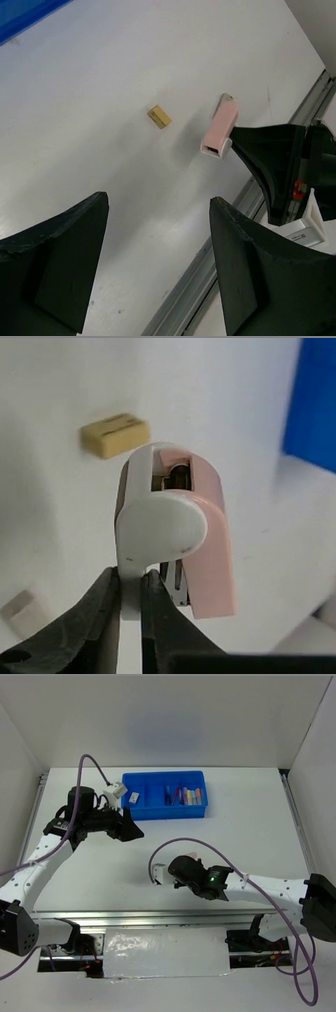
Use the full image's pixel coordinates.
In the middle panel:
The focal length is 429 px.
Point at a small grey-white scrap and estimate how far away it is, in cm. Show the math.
Location: (23, 605)
Edges: (10, 627), (40, 603)
Size in the image = √((40 − 10)² + (627 − 603)²) = 38 px
Real size ≈ 2.2 cm
Depth = focal length × real size / size in the image = 429 × 2.2 / 38 = 24.8 cm
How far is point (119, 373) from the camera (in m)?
0.24
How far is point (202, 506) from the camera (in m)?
0.12
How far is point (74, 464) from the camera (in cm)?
24.4
